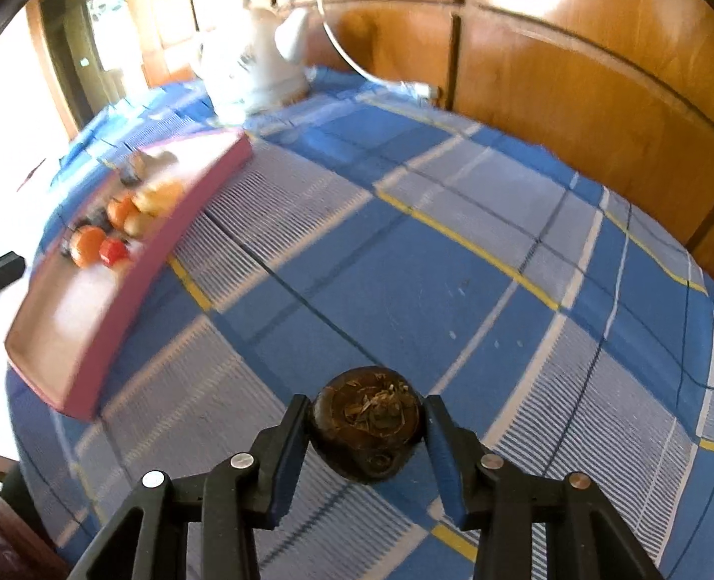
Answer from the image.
**Question:** What's the range from the camera to the surface at (507, 425) in meters?
**Answer:** 0.138

**Question:** I'd like the distance from the camera to the surface at (549, 219). I need it in meters.
**Answer:** 0.227

**Question:** More than 0.09m between the camera and the surface at (426, 281)?
**Answer:** Yes

**Question:** Find the depth of the round dark brown fruit seen at (368, 431). I need it in meters.
**Answer:** 0.097

**Question:** camera to the surface at (530, 237) distance pls
I need it in meters.
**Answer:** 0.214

